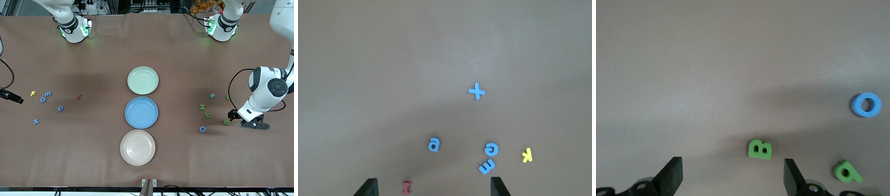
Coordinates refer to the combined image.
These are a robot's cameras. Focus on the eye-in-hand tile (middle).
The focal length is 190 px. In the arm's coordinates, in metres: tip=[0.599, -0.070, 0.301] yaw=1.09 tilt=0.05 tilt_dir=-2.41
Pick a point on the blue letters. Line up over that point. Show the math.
Blue letters: at (490, 165)
Where the gripper would land: (448, 123)
Offset right in the picture ≈ 0.102 m
Offset up in the picture ≈ -0.104 m
Picture right, in the arm's axes = (cos(yaw), sin(yaw)) = (cos(1.09), sin(1.09)) = (0.462, 0.887)
Picture up, in the arm's axes = (-sin(yaw), cos(yaw)) = (-0.887, 0.462)
Move = offset right * picture right + offset up * picture up = 0.102 * (0.462, 0.887) + (-0.104) * (-0.887, 0.462) = (0.139, 0.042) m
Goal = tip + move = (0.599, -0.070) + (0.139, 0.042) = (0.738, -0.028) m
Length of the move = sqrt(0.139^2 + 0.042^2) = 0.145 m
Already lined up (within 0.02 m)? 0.145 >= 0.02, so no
